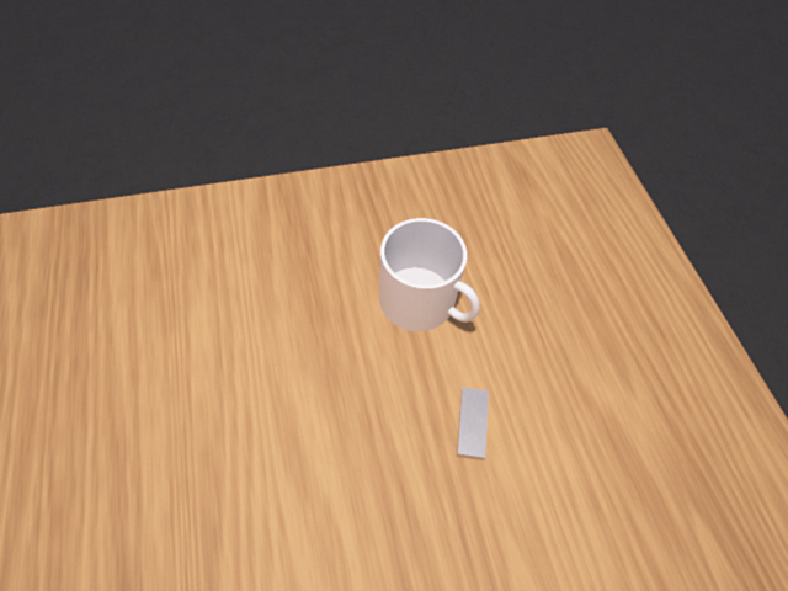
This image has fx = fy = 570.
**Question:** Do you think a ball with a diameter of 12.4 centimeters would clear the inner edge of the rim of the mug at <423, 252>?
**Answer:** No.

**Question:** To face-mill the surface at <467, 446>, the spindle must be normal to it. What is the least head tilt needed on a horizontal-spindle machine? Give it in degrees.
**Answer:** 90 deg.

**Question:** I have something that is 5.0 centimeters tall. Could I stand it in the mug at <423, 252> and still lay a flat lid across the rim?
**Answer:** Yes.

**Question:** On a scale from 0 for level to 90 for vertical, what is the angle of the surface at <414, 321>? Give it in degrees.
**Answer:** 90 deg.

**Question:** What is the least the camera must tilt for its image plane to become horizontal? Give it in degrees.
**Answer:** 32 deg.

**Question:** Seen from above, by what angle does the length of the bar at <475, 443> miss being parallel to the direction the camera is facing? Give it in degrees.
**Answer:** 3 deg.

